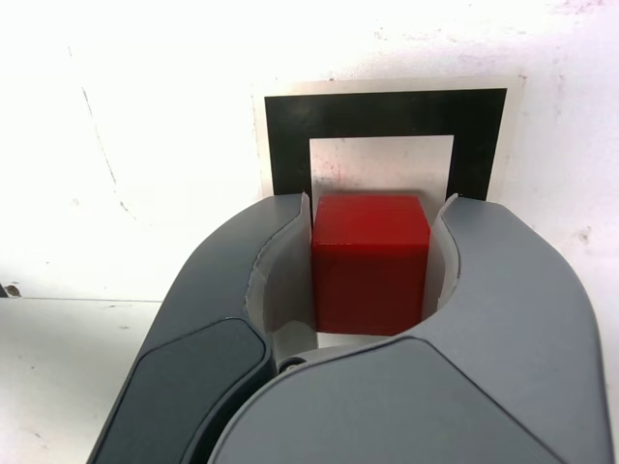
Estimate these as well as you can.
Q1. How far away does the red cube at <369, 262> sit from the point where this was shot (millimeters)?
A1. 124 mm

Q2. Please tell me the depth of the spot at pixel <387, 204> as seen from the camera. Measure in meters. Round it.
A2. 0.15 m

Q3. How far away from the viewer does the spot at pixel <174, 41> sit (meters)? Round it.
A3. 0.15 m

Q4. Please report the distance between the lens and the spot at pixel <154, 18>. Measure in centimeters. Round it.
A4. 15 cm

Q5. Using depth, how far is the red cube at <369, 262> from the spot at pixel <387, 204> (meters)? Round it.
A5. 0.04 m

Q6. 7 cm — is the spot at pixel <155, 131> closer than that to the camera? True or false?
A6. false

